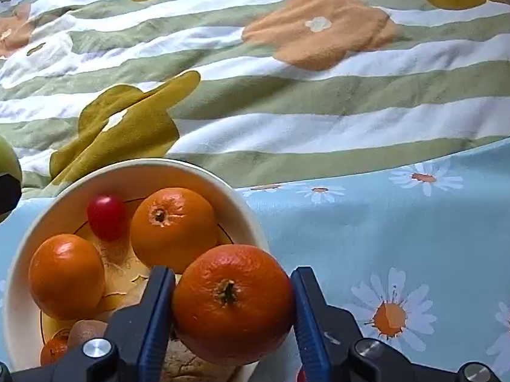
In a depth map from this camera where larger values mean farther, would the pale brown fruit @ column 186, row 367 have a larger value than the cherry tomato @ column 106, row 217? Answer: no
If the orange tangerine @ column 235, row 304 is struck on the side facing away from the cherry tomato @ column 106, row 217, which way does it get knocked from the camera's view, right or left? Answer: left
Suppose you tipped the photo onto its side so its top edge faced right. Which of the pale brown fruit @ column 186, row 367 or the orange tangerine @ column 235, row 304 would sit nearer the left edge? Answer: the pale brown fruit
